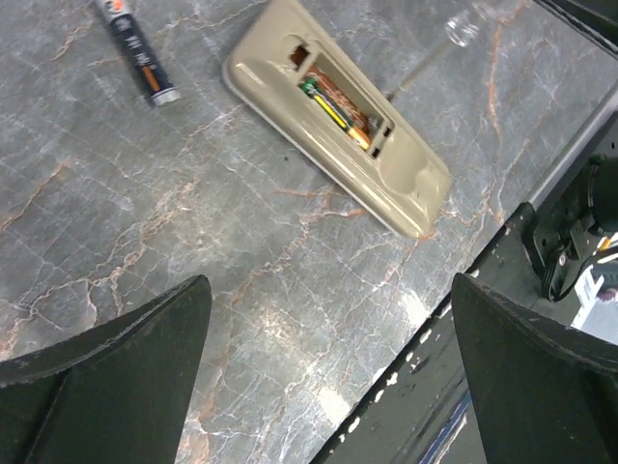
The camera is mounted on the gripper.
Is the camera more than 100 millimetres away from point (271, 107)? (Y/N)

Y

Point (372, 46): more than 400 millimetres from the lens or not? (Y/N)

N

Looking at this photo, what's the depth of point (53, 57)? Answer in a sentence.

I'd say 153 millimetres.

Based on this photo, what's the distance between point (569, 277) and point (66, 87)? Tell me briefly.

About 345 millimetres.

